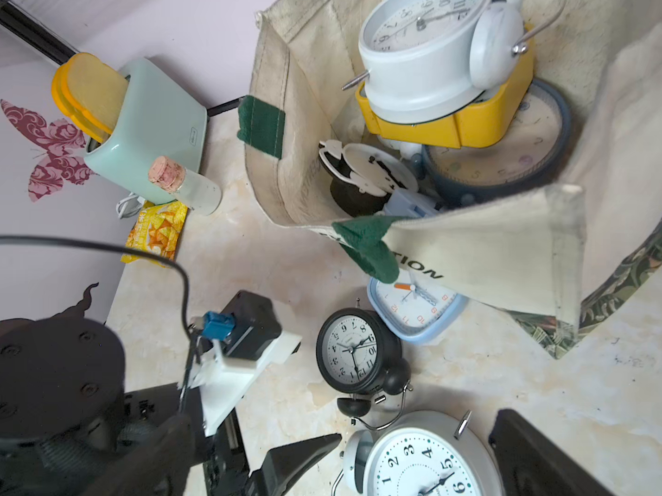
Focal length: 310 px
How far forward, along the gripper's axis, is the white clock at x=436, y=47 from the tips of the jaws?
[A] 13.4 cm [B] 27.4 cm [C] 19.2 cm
C

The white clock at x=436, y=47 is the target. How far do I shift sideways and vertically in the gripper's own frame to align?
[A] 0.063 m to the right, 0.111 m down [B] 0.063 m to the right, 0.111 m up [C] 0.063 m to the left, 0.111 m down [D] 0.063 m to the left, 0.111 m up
B

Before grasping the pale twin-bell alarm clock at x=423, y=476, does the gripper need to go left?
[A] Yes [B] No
B

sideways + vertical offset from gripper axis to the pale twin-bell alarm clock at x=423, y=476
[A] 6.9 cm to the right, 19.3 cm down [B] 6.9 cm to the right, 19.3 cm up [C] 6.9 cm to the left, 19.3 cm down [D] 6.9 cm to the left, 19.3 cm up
A

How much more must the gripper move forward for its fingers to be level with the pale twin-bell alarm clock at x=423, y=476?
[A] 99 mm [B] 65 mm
A

